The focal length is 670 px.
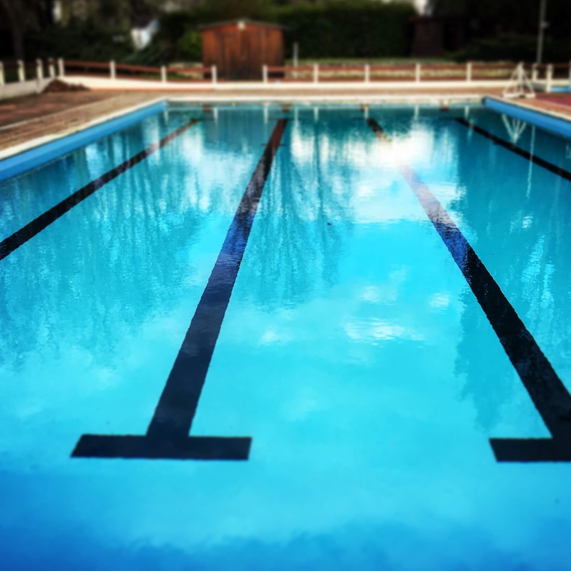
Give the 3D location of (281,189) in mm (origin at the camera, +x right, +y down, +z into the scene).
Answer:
(-48, -1247, 8759)

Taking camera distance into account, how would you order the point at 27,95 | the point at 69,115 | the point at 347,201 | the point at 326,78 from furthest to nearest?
1. the point at 326,78
2. the point at 27,95
3. the point at 69,115
4. the point at 347,201

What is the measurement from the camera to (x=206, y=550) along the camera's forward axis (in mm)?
2536

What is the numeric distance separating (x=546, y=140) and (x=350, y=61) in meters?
22.3

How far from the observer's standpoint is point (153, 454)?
3.14 m

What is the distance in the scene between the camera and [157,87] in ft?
78.2

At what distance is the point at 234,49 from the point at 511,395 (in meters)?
25.2

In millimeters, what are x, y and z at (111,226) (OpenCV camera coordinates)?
(-1851, -632, 7204)

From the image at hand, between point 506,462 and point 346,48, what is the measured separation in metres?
34.1

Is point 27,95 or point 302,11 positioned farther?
point 302,11

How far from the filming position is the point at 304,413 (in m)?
3.46

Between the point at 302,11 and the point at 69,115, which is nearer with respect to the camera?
the point at 69,115

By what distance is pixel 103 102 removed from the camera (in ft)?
59.4

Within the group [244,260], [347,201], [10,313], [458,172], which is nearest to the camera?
[10,313]

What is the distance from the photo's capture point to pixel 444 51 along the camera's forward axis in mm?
37287

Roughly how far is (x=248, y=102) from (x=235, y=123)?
4.44 meters

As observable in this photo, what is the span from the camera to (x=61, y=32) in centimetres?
2581

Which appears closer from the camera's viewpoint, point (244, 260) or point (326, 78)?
point (244, 260)

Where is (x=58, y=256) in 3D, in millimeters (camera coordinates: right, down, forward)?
(-2084, -271, 6227)

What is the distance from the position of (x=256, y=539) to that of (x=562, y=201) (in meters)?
6.70

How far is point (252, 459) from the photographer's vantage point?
10.1 ft

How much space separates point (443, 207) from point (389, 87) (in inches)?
676

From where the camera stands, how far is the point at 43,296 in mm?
5186
